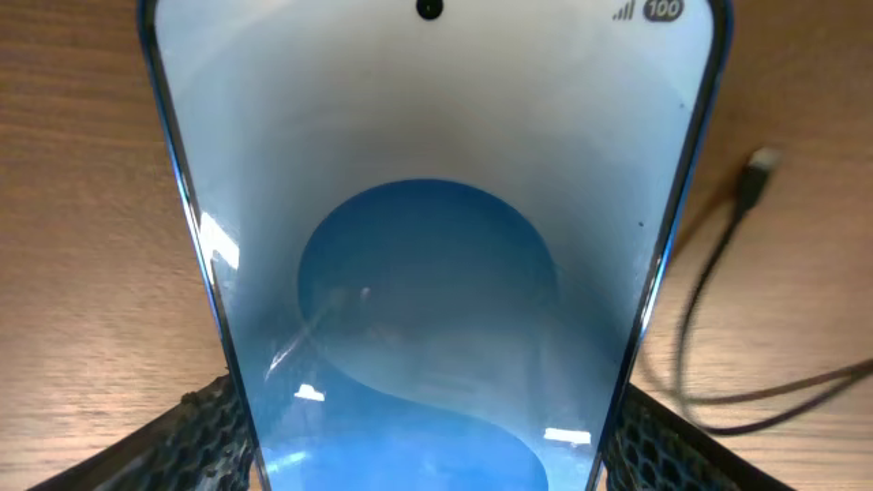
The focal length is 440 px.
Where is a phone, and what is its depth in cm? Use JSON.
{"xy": [434, 147], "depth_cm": 6.7}
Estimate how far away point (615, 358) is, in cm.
8.2
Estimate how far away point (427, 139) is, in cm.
6.6
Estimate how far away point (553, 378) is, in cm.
8.5
